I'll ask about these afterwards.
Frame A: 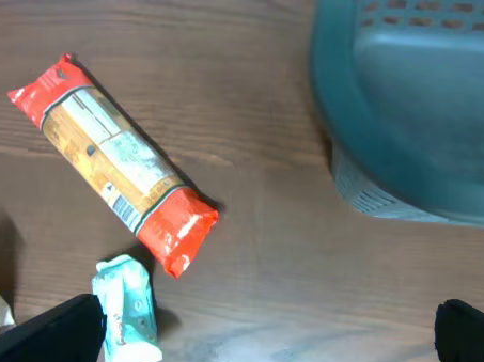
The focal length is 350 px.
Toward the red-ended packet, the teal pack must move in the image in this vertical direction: up.
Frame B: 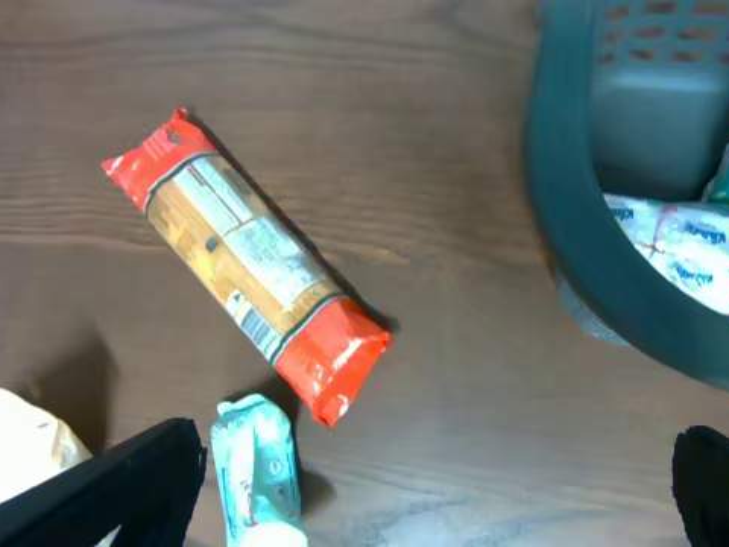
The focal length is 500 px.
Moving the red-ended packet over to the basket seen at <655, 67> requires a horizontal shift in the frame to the right.
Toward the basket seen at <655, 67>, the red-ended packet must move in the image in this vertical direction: up.
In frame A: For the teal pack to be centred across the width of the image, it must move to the right.
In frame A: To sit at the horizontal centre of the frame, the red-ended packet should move right.
